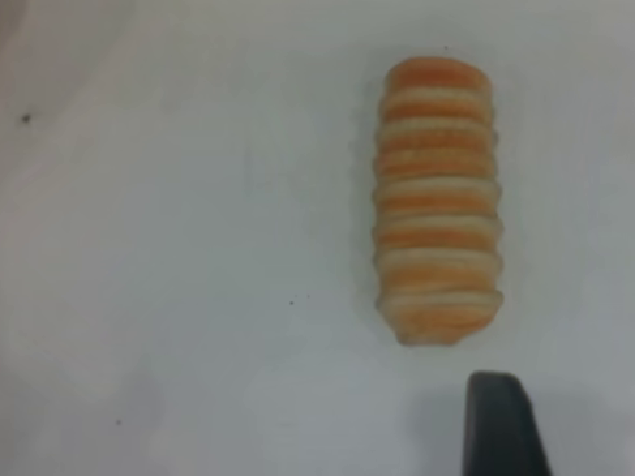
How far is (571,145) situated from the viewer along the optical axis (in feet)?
1.375

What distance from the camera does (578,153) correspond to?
1.371 ft

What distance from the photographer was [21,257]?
0.423 m

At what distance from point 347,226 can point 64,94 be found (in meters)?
0.173

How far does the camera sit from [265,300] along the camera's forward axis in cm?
41.0

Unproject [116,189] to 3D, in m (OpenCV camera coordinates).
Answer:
(-0.107, -0.026, 0.428)

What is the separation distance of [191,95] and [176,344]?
136 millimetres

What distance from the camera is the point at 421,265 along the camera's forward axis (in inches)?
14.55

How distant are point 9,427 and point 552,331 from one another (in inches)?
10.83

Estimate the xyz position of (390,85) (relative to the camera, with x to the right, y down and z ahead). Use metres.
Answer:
(0.037, -0.077, 0.400)

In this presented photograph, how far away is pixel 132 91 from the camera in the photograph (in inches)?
17.36

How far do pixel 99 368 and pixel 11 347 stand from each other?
47mm

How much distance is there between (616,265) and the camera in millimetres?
403

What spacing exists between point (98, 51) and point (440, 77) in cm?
19.3

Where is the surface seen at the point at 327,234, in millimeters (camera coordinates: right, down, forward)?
(5, -2, 416)

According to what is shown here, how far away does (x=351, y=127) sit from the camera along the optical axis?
1.407ft

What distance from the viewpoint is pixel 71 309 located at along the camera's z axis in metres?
0.415

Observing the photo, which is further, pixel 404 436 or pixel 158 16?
pixel 158 16

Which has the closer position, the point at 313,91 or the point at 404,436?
the point at 404,436

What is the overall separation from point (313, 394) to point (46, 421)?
0.134 metres

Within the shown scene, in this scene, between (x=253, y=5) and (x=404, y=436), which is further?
(x=253, y=5)
